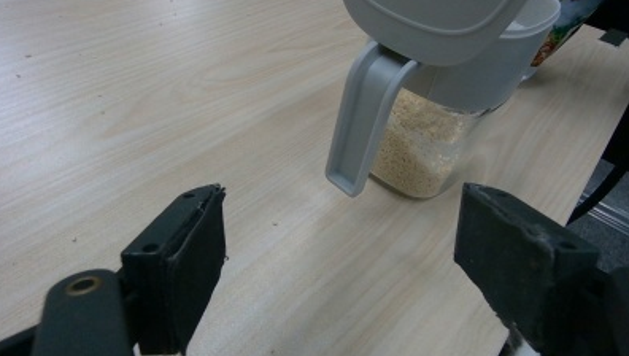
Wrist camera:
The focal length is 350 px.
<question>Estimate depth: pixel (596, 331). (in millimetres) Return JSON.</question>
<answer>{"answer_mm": 62}</answer>
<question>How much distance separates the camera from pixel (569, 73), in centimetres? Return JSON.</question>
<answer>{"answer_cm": 33.7}</answer>
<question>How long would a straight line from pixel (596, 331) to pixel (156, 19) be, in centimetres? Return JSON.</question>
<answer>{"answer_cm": 37.8}</answer>
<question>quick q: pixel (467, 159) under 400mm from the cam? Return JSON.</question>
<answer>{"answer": true}</answer>
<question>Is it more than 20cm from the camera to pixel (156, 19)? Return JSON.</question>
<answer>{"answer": true}</answer>
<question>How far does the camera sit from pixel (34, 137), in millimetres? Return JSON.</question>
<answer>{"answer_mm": 208}</answer>
